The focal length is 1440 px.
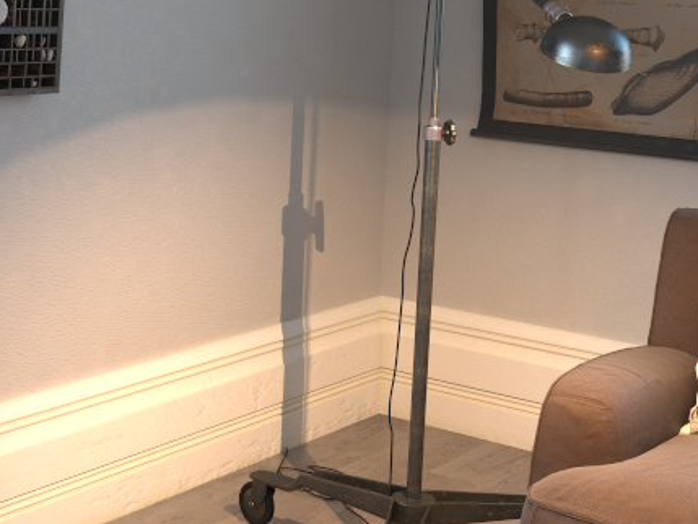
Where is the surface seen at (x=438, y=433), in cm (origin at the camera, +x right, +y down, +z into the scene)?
(26, 50, 427)

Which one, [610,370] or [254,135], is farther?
[254,135]

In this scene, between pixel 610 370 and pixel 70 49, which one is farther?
pixel 70 49

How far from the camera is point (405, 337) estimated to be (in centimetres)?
435

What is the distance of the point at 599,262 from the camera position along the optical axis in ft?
13.1

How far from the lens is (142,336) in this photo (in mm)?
3529

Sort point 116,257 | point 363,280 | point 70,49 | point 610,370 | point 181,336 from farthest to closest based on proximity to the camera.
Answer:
point 363,280 → point 181,336 → point 116,257 → point 70,49 → point 610,370

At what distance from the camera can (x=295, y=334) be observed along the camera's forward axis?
13.2 ft

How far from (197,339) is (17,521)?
2.35ft

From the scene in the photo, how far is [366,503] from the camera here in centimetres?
320

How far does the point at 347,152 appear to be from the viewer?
4.16 meters

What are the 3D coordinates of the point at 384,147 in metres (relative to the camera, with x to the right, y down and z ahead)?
(0.11, -0.34, 4.32)

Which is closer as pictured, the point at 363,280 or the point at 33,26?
the point at 33,26

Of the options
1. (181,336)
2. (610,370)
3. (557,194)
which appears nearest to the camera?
(610,370)

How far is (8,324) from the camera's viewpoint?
315 centimetres

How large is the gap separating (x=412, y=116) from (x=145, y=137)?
109 cm

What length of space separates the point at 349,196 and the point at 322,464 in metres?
0.78

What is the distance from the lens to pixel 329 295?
4194 mm

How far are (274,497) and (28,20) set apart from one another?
1.40 m

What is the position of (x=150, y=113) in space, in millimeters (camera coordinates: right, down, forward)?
(-476, -357, 3428)

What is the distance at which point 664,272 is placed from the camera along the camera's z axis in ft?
10.7

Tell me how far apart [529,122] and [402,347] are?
0.80 meters

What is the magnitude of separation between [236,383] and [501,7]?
1.27 meters
